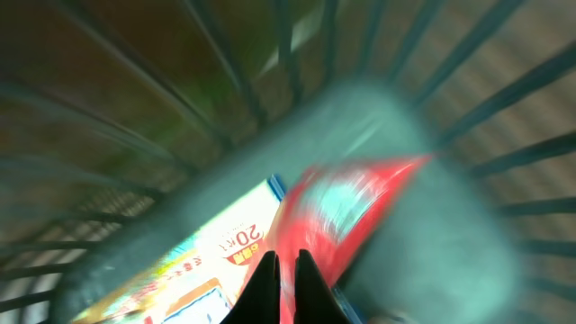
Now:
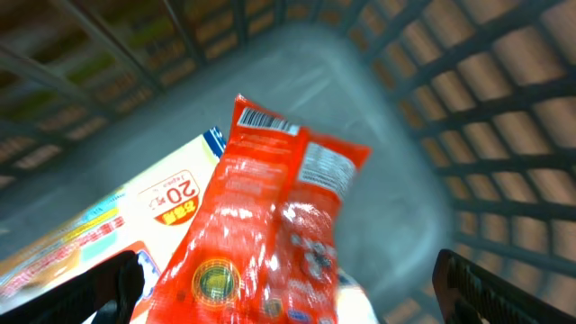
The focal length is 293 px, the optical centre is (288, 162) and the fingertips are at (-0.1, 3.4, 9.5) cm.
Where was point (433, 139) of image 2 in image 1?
[500, 175]
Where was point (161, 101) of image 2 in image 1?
[230, 157]
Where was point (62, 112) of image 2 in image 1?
[154, 170]
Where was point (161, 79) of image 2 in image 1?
[231, 139]
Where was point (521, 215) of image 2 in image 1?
out of view
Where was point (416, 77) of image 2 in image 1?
[473, 114]
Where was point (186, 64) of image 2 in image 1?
[250, 124]
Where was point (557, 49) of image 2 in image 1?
out of view
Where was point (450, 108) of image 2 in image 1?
[516, 142]
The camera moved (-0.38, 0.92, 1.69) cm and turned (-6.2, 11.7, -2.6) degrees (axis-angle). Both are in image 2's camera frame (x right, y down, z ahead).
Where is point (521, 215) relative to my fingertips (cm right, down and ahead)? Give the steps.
In image 1: out of view, so can't triangulate
Depth by eye ≈ 17.2 cm
Right of the camera ≈ 13.9 cm
Down from the camera ≈ 3.1 cm
Offset = (right, down, depth) - fingertips = (13.9, 3.1, 17.2) - (-0.1, 3.4, 9.5) = (14.0, -0.3, 7.7) cm
Between the fingers? no
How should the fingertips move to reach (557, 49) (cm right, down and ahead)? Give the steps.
In image 1: out of view, so can't triangulate
Depth by eye ≈ 11.3 cm
Right of the camera = (x - centre x) * depth / focal length = (557 - 288) * 11.3 / 293 = 10.4 cm
Down from the camera = (y - centre y) * depth / focal length = (49 - 162) * 11.3 / 293 = -4.4 cm
Offset = (right, down, depth) - fingertips = (10.4, -4.4, 11.3) - (-0.1, 3.4, 9.5) = (10.5, -7.8, 1.8) cm
Between the fingers? no
